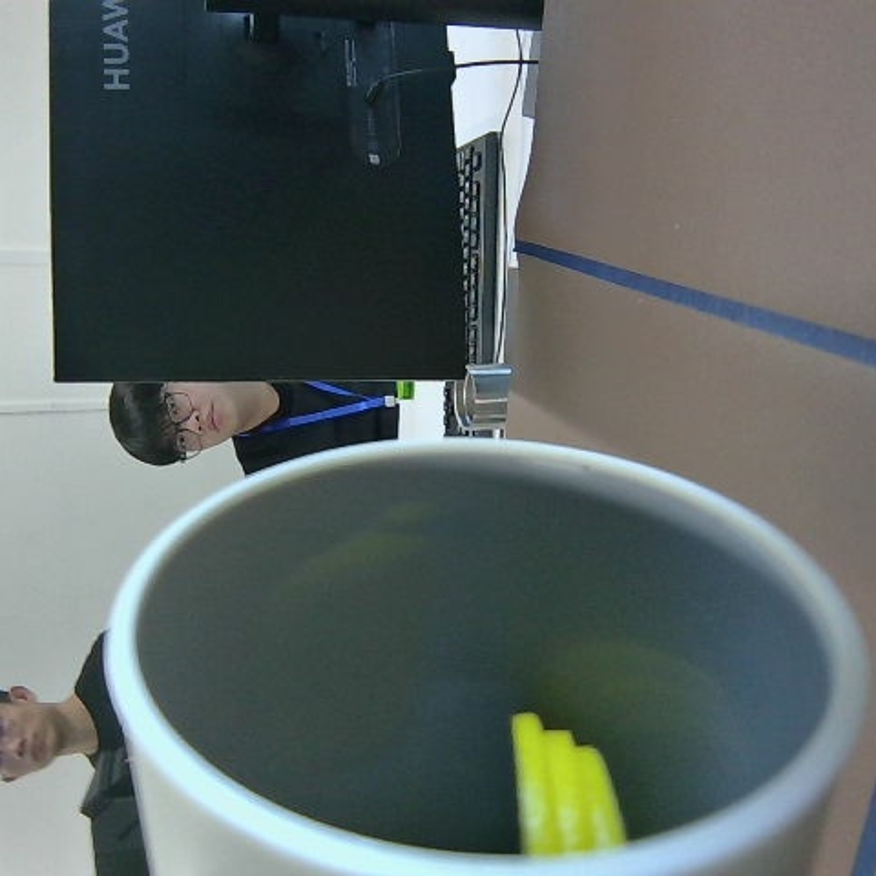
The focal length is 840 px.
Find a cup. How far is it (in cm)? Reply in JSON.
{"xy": [331, 639], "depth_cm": 13.5}
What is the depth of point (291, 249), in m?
0.66
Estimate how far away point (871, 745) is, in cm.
33.5
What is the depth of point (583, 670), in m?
0.14
